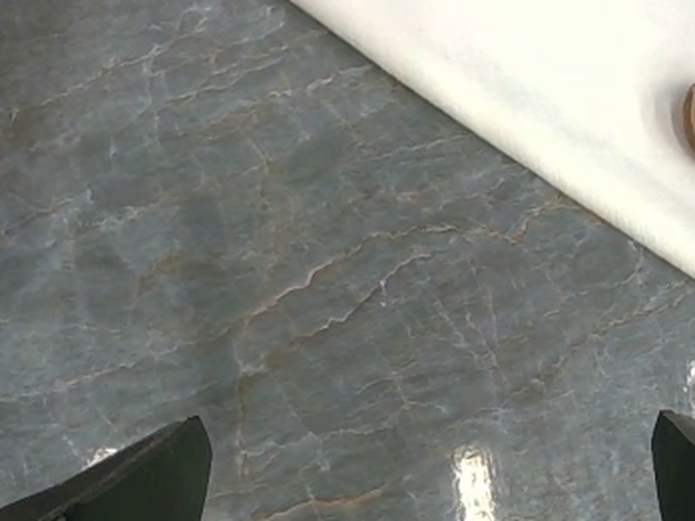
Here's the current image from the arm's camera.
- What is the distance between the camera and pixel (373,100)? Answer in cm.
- About 36.9cm.
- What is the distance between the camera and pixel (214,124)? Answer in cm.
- About 35.6cm.
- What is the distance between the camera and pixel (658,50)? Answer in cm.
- About 39.6cm.
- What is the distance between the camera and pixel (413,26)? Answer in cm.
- About 37.3cm.
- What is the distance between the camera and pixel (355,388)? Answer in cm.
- About 33.9cm.
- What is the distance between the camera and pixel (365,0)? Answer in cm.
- About 37.1cm.
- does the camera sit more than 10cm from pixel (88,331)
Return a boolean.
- True
